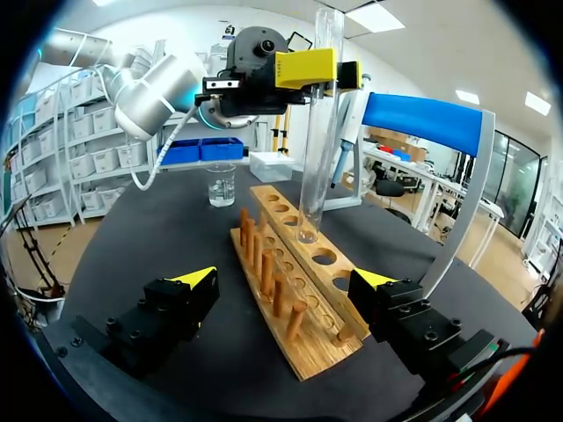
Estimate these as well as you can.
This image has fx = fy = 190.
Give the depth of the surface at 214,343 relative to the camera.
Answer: 13 cm
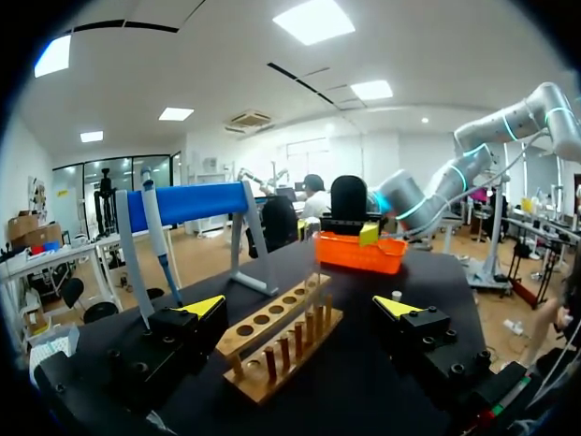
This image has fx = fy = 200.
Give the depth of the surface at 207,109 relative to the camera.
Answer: 310 cm
